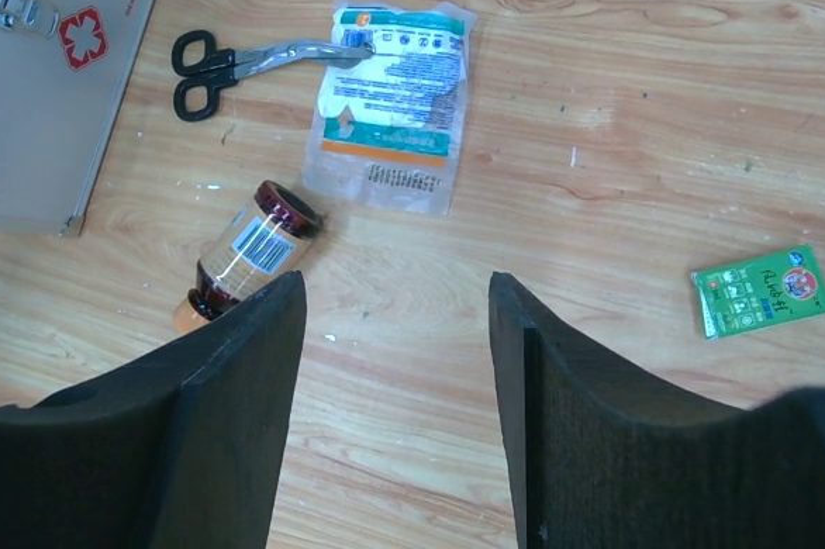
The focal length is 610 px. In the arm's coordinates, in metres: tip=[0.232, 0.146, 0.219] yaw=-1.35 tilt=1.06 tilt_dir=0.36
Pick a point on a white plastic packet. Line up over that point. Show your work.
White plastic packet: at (389, 116)
Spot straight below the gripper: (492, 304)
Error right in the image ≈ -0.060 m
Error up in the image ≈ 0.112 m
Image right, in the arm's axes = (cos(yaw), sin(yaw)) = (cos(-1.35), sin(-1.35)) = (0.219, -0.976)
Image up, in the arm's axes = (-sin(yaw), cos(yaw)) = (0.976, 0.219)
Move = error right · image right + error up · image up = -0.060 · (0.219, -0.976) + 0.112 · (0.976, 0.219) = (0.096, 0.083) m
New position = tip + move = (0.232, 0.146) + (0.096, 0.083) = (0.328, 0.229) m
Distance to move = √(0.096² + 0.083²) = 0.127 m
Lined up already (within 0.02 m)? 0.127 ≥ 0.02, so no
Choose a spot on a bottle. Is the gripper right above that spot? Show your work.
Bottle: at (265, 240)
Spot straight below the gripper: (492, 304)
Error right in the image ≈ -0.120 m
Error up in the image ≈ 0.034 m
Image right, in the arm's axes = (cos(yaw), sin(yaw)) = (cos(-1.35), sin(-1.35)) = (0.219, -0.976)
Image up, in the arm's axes = (-sin(yaw), cos(yaw)) = (0.976, 0.219)
Move = error right · image right + error up · image up = -0.120 · (0.219, -0.976) + 0.034 · (0.976, 0.219) = (0.007, 0.125) m
New position = tip + move = (0.232, 0.146) + (0.007, 0.125) = (0.239, 0.271) m
Distance to move = √(0.007² + 0.125²) = 0.125 m
Lined up (within 0.02 m)? 0.125 ≥ 0.02, so no
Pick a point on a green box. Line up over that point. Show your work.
Green box: at (762, 292)
Spot straight below the gripper: (492, 304)
Error right in the image ≈ 0.135 m
Error up in the image ≈ 0.006 m
Image right, in the arm's axes = (cos(yaw), sin(yaw)) = (cos(-1.35), sin(-1.35)) = (0.219, -0.976)
Image up, in the arm's axes = (-sin(yaw), cos(yaw)) = (0.976, 0.219)
Move = error right · image right + error up · image up = 0.135 · (0.219, -0.976) + 0.006 · (0.976, 0.219) = (0.035, -0.130) m
New position = tip + move = (0.232, 0.146) + (0.035, -0.130) = (0.267, 0.016) m
Distance to move = √(0.035² + (-0.130)²) = 0.135 m
Lined up already (within 0.02 m)? 0.135 ≥ 0.02, so no
